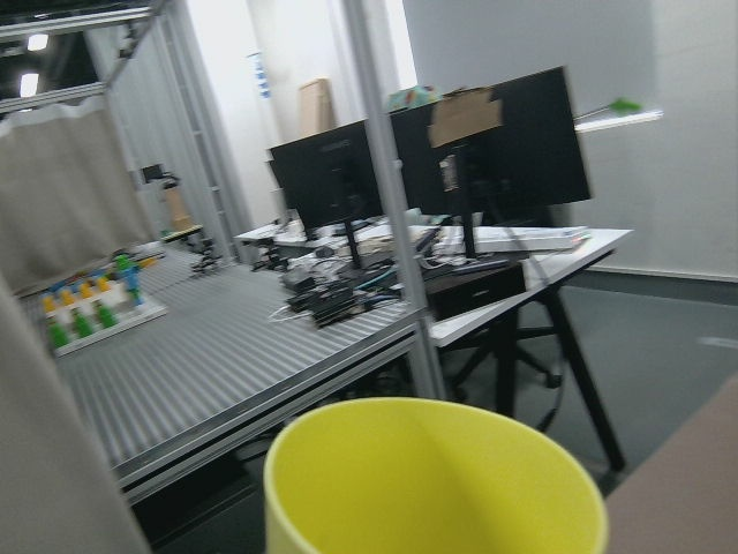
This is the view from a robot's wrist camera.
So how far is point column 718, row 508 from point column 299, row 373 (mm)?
approximately 645mm
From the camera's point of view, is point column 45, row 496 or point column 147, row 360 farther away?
point column 147, row 360
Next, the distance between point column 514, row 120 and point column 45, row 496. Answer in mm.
approximately 1179mm
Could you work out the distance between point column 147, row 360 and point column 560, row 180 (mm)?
approximately 1054mm
